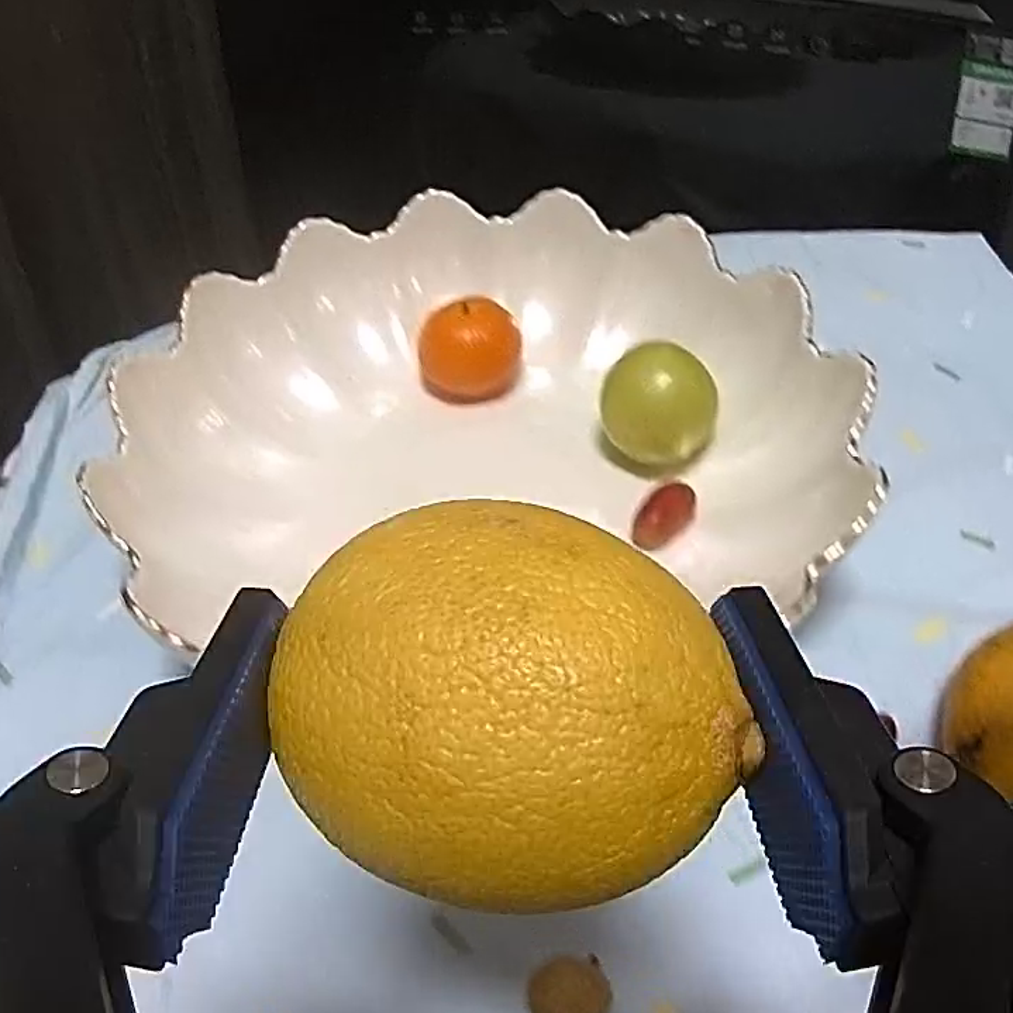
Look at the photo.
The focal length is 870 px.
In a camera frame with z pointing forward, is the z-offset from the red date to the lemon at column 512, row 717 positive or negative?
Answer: negative
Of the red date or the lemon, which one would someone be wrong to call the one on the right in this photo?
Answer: the lemon
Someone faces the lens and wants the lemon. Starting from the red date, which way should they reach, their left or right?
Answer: right
